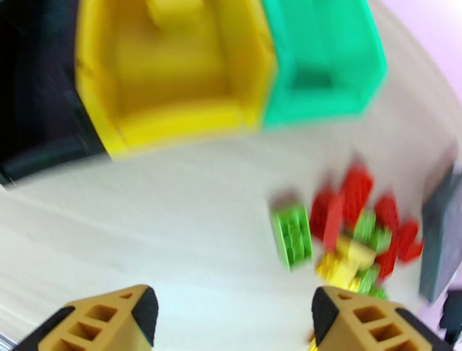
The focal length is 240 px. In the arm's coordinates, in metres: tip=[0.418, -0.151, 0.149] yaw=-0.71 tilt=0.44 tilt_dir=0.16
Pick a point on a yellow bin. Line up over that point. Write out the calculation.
Yellow bin: at (169, 70)
Going straight down, the gripper lands at: (190, 210)
Error right in the image ≈ -0.020 m
Error up in the image ≈ 0.128 m
Image right, in the arm's axes = (cos(yaw), sin(yaw)) = (cos(-0.71), sin(-0.71)) = (0.758, -0.652)
Image up, in the arm's axes = (-sin(yaw), cos(yaw)) = (0.652, 0.758)
Move = error right · image right + error up · image up = -0.020 · (0.758, -0.652) + 0.128 · (0.652, 0.758) = (0.068, 0.110) m
New position = tip + move = (0.418, -0.151) + (0.068, 0.110) = (0.486, -0.041) m
Length of the move = √(0.068² + 0.110²) = 0.129 m
Lined up before moving (within 0.02 m)? 0.129 ≥ 0.02, so no
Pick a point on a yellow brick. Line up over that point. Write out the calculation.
Yellow brick: at (353, 250)
Going straight down, the gripper lands at: (190, 210)
Error right in the image ≈ 0.178 m
Error up in the image ≈ -0.055 m
Image right, in the arm's axes = (cos(yaw), sin(yaw)) = (cos(-0.71), sin(-0.71)) = (0.758, -0.652)
Image up, in the arm's axes = (-sin(yaw), cos(yaw)) = (0.652, 0.758)
Move = error right · image right + error up · image up = 0.178 · (0.758, -0.652) + (-0.055) · (0.652, 0.758) = (0.099, -0.158) m
New position = tip + move = (0.418, -0.151) + (0.099, -0.158) = (0.517, -0.309) m
Length of the move = √(0.099² + (-0.158)²) = 0.186 m
Lined up before moving (within 0.02 m)? 0.186 ≥ 0.02, so no
